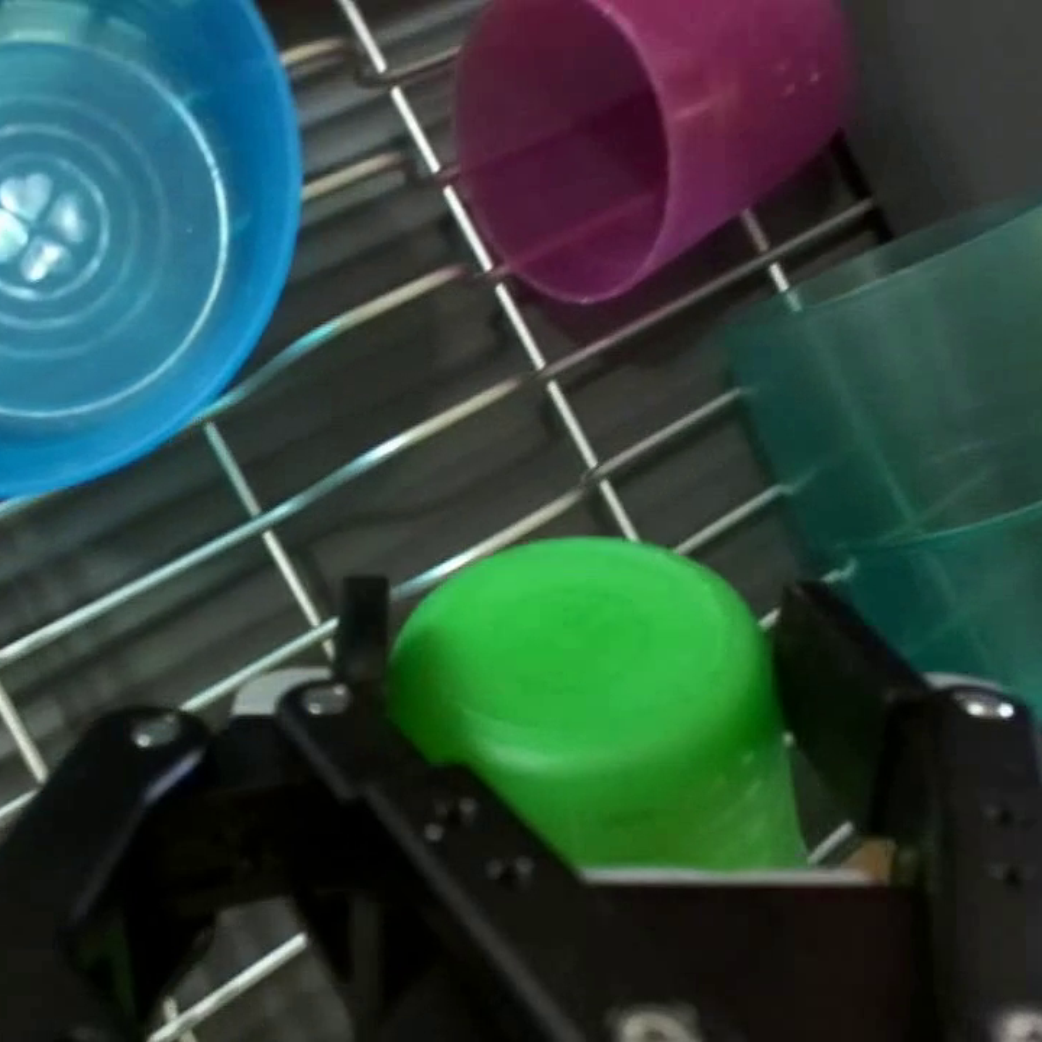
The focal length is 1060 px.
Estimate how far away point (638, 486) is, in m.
0.31
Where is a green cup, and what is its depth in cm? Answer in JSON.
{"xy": [928, 363], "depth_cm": 24.1}
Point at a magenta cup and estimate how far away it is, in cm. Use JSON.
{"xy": [599, 110], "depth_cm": 30.2}
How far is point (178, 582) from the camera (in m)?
0.28
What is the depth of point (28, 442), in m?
0.23
